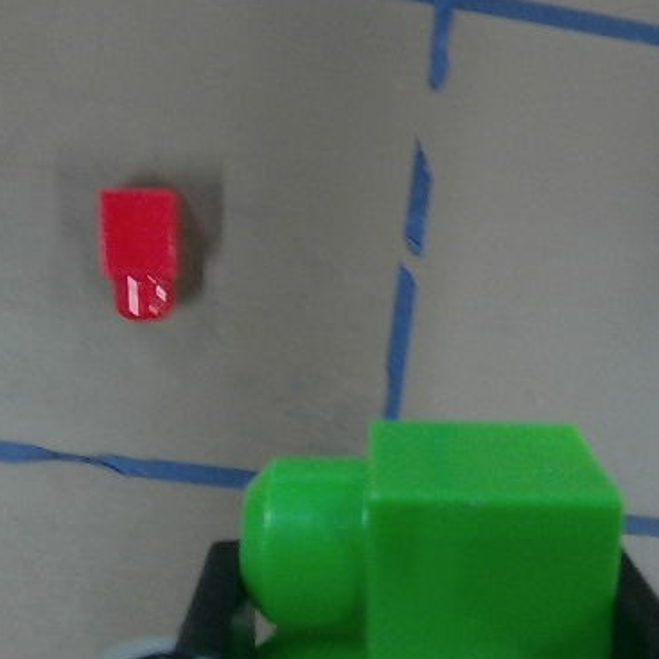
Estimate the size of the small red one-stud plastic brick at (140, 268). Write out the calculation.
Actual size ≈ 5.8 cm
Edge pixels: (140, 189), (140, 320)
Apparent size = 320 − 189 = 131 px
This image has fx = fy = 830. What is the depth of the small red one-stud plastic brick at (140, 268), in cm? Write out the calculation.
Depth = focal length × actual size / apparent size = 830 × 5.8 / 131 = 36.7 cm
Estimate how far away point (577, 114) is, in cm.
39.7
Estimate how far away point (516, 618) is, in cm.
11.8
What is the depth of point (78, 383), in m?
0.392
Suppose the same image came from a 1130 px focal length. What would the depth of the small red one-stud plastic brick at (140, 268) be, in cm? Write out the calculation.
Depth = focal length × actual size / apparent size = 1130 × 5.8 / 131 = 50.0 cm
